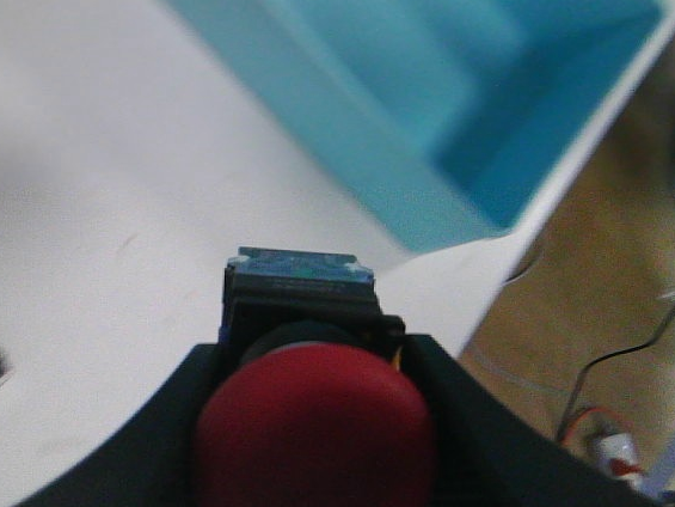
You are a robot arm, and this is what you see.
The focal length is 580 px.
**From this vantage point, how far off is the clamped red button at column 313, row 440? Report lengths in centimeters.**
about 8.9 cm

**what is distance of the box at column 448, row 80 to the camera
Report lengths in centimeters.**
about 48.9 cm

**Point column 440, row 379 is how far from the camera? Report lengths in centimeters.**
about 9.8 cm

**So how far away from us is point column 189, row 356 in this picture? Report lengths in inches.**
about 4.3 in

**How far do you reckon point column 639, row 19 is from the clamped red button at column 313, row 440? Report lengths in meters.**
about 0.457 m

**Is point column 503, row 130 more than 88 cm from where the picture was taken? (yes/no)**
no

